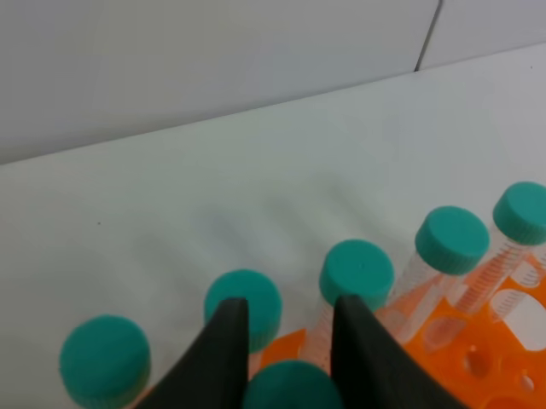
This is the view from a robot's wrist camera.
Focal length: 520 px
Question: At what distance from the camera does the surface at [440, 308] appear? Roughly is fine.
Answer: 10 in

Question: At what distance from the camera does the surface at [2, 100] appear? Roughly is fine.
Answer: 12 in

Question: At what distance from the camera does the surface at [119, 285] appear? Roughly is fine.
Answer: 11 in

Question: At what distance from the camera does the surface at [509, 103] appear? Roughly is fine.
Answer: 18 in

